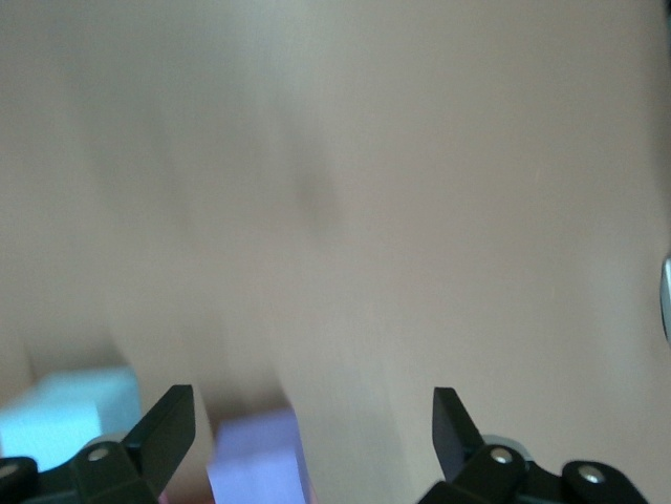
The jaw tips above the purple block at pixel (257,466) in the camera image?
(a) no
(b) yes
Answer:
b
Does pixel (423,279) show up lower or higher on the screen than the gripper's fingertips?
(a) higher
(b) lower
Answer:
a
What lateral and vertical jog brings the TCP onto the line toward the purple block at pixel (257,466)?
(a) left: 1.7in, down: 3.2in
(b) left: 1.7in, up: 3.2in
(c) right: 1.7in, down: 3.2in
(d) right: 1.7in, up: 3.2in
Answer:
a
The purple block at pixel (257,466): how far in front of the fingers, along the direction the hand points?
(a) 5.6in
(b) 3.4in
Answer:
b
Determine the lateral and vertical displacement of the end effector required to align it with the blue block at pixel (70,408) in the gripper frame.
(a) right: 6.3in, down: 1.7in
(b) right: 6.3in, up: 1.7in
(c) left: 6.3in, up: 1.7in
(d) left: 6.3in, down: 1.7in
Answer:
d
